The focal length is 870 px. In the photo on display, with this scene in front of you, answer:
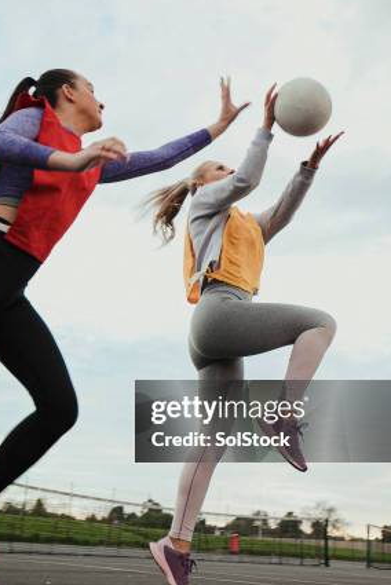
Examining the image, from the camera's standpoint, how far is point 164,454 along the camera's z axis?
7314mm

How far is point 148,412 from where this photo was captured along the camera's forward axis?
7.23 meters

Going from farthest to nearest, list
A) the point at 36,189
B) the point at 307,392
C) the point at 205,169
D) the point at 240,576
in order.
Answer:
the point at 240,576 → the point at 205,169 → the point at 307,392 → the point at 36,189

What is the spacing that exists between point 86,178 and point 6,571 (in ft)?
16.6

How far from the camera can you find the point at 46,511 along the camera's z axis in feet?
70.5

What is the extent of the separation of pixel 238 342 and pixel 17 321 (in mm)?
1244

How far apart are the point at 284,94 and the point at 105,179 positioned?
1.15 m

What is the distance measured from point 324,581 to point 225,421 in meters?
5.97

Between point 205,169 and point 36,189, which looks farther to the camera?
point 205,169

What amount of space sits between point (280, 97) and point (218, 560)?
16.9 metres

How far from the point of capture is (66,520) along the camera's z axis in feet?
74.4

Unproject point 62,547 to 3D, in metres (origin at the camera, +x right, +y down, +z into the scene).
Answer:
(-3.22, 6.17, 21.09)

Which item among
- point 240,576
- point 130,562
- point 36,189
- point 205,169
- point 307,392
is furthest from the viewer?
point 130,562

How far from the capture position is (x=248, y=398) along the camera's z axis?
4671 mm

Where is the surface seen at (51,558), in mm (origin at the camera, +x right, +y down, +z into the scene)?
(-2241, 4137, 13553)

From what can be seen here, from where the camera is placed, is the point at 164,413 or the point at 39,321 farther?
the point at 164,413

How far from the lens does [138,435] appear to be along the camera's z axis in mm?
7598

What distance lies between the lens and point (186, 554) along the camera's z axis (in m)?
4.70

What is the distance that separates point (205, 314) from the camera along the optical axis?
4.63 metres

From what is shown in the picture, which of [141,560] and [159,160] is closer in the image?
[159,160]

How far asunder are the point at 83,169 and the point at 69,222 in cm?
44

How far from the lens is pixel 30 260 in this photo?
12.2 ft

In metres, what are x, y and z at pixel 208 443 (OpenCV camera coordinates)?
(0.07, 0.83, 4.77)
